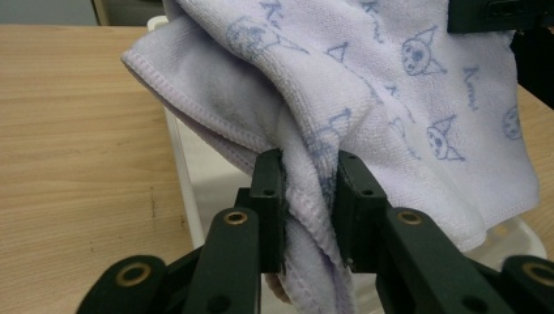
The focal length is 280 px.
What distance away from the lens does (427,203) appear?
11.5 centimetres

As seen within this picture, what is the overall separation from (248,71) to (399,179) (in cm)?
7.3

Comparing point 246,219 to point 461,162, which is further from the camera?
point 461,162

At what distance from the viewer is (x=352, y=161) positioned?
0.09 m

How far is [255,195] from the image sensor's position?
0.249ft

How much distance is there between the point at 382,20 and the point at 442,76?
0.05 metres

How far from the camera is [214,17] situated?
0.302 feet

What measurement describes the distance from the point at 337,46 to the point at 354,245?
0.09 m

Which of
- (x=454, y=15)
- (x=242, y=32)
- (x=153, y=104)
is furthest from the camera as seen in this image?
(x=153, y=104)

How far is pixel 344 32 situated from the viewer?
5.28 inches

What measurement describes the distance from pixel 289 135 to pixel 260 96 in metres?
0.02

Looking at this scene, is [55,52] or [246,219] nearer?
[246,219]

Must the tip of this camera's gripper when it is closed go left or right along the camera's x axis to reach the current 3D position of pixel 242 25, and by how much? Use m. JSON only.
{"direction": "left", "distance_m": 0.021}

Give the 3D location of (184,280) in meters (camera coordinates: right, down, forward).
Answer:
(-0.022, 0.029, 0.066)

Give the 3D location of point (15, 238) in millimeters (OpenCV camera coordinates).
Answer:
(-181, 56, 194)

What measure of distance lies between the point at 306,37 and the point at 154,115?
219mm

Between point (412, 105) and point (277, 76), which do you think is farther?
point (412, 105)

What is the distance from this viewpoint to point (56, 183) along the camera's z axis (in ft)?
0.73

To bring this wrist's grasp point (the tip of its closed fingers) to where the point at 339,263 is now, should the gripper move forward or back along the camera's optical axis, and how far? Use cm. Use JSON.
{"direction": "back", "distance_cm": 2.4}

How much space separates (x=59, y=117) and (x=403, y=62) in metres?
0.29

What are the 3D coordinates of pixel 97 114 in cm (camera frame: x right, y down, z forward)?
(-17.6, -4.2, 27.5)

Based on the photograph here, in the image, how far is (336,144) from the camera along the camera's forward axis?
3.55 inches

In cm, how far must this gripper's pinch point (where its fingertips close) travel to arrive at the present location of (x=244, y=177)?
15.7

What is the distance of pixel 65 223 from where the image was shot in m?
0.21

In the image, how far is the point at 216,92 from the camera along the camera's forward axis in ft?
0.33

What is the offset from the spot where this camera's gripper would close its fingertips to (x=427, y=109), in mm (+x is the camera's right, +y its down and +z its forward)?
(78, -35, 50)

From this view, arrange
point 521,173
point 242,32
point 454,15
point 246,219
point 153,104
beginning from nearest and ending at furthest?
1. point 246,219
2. point 242,32
3. point 454,15
4. point 521,173
5. point 153,104
